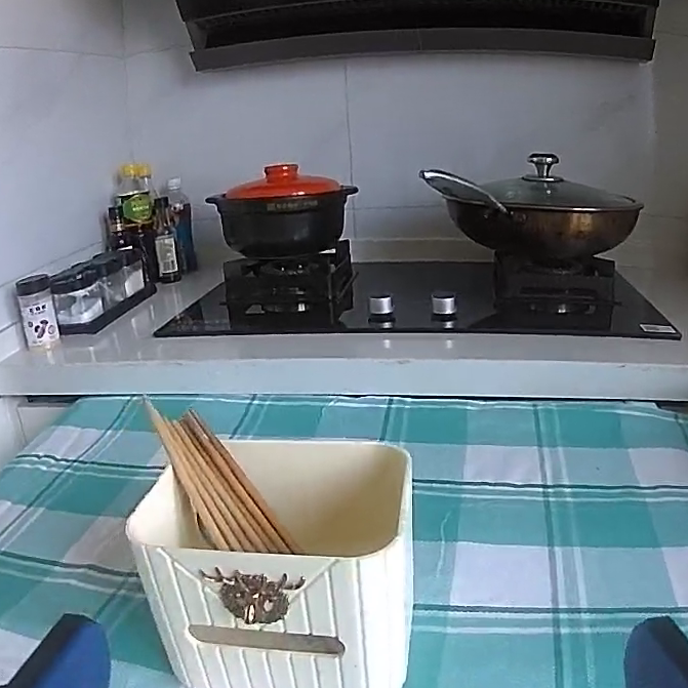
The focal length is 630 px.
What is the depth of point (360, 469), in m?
0.426
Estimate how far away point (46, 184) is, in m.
0.926
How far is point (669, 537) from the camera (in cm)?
49.5
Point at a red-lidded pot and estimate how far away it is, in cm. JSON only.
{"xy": [276, 215], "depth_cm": 91.2}
